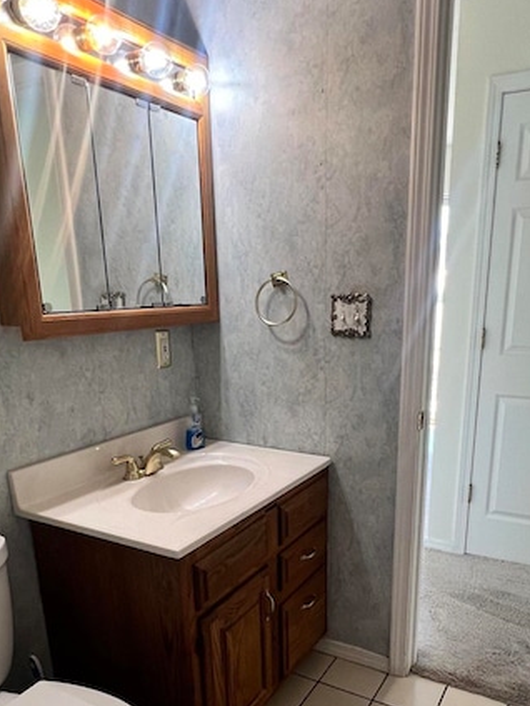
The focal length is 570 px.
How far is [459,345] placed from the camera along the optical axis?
106 inches

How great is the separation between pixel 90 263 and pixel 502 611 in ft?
6.78

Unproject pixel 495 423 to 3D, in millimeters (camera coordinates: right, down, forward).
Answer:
(1089, 352, 2578)

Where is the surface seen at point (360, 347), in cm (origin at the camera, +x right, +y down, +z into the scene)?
(31, 0, 181)

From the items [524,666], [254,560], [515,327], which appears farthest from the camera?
[515,327]

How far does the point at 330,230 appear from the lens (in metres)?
1.83

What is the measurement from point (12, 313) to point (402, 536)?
4.31 ft

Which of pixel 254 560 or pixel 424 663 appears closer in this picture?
pixel 254 560

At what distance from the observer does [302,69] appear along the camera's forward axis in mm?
1841

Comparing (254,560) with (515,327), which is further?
(515,327)

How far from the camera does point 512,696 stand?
1704 mm

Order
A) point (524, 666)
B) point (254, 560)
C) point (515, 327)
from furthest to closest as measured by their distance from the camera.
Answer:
point (515, 327) > point (524, 666) > point (254, 560)

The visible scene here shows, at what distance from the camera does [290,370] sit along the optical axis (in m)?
1.94

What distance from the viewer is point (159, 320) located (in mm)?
1819

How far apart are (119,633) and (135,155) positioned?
1.37 meters

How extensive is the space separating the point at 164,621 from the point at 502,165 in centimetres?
224

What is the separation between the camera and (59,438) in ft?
5.44

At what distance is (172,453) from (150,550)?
60 cm

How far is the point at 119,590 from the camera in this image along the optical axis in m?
1.39

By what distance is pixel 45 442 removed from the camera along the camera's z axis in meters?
1.62

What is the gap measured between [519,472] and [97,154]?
2.14 metres

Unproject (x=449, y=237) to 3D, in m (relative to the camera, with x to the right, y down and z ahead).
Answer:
(0.84, -0.49, 2.66)

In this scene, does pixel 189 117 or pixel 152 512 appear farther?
pixel 189 117
